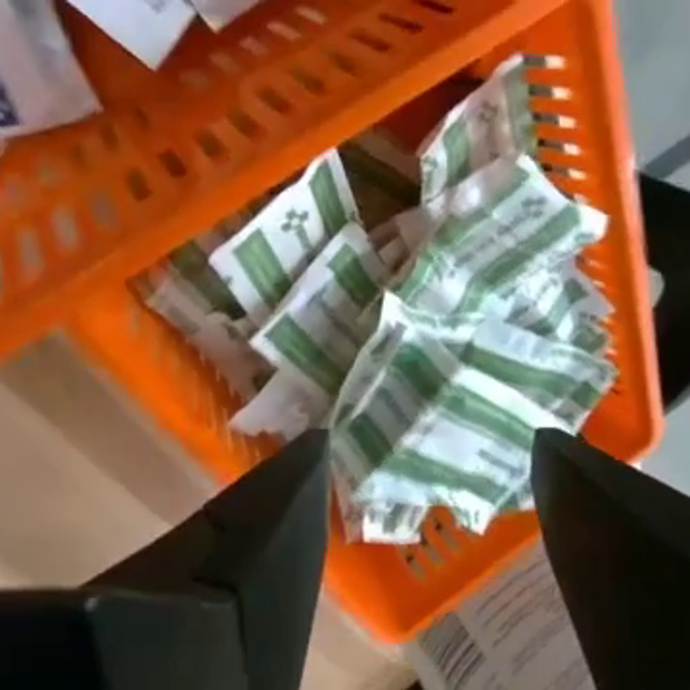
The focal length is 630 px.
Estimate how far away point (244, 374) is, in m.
0.133
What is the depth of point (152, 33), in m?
0.116
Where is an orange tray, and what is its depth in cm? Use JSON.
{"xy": [436, 37], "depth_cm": 10.0}
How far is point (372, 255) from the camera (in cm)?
12.7
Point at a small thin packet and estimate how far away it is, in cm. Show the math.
Pixel: (269, 250)
Edges: (232, 292), (348, 188)
Size in the image = √((348 - 232)² + (292 - 188)²) = 156 px
True size ≈ 3.0 cm
Depth = focal length · true size / size in the image = 630 · 3.0 / 156 = 12.1 cm
